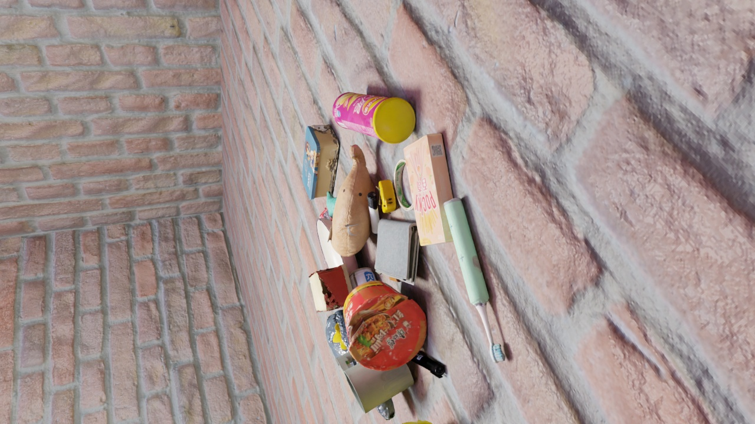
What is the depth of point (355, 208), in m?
0.98
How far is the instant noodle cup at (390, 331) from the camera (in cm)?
93.7
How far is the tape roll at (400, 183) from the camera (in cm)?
88.7
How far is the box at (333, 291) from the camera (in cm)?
113.1
